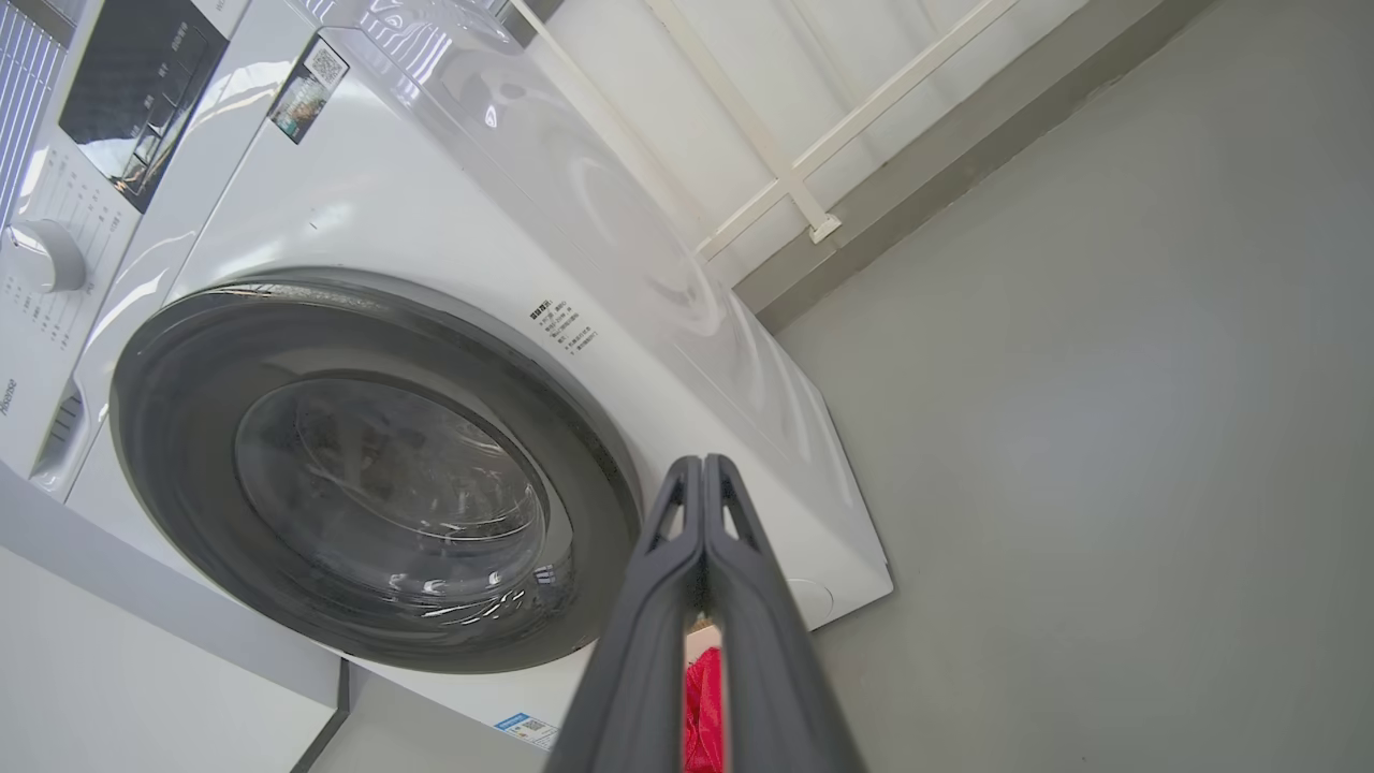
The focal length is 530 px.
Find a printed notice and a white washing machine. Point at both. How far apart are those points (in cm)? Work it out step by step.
Printed notice: pixel (560, 320), depth: about 40.4 cm
White washing machine: pixel (379, 347), depth: about 37.8 cm
Gap in the image plane: about 12.8 cm
Depth gap = 40.4 - 37.8 = 2.6 cm
Distance = sqrt(gap in the image plane^2 + depth gap^2) = sqrt(12.8^2 + 2.6^2) = 13.1 cm
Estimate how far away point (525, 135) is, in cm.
47.6
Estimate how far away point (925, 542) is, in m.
0.596
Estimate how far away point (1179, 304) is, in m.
0.562
